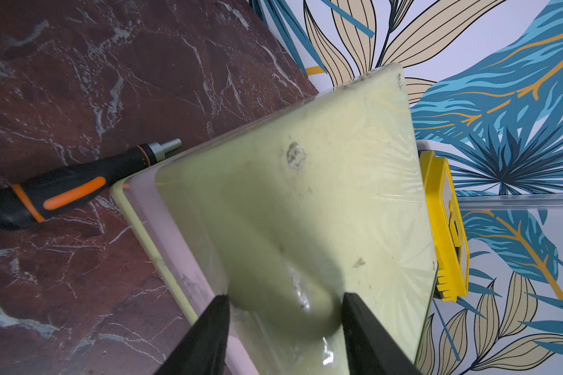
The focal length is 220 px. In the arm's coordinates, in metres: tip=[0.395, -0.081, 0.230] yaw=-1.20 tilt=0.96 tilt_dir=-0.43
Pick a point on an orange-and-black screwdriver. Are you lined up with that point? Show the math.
Orange-and-black screwdriver: at (43, 197)
Where the gripper would land if lowered vertically: (284, 302)
Offset right in the picture ≈ -0.082 m
Offset up in the picture ≈ 0.048 m
Picture right, in the arm's axes = (cos(yaw), sin(yaw)) = (cos(-1.20), sin(-1.20)) = (0.362, -0.932)
Picture up, in the arm's axes = (-sin(yaw), cos(yaw)) = (0.932, 0.362)
Move = offset right × picture right + offset up × picture up = -0.082 × (0.362, -0.932) + 0.048 × (0.932, 0.362) = (0.015, 0.094) m
New position = tip + move = (0.395, -0.081) + (0.015, 0.094) = (0.410, 0.013) m
Distance to move = √(0.015² + 0.094²) = 0.095 m
Lined up (within 0.02 m)? 0.095 ≥ 0.02, so no
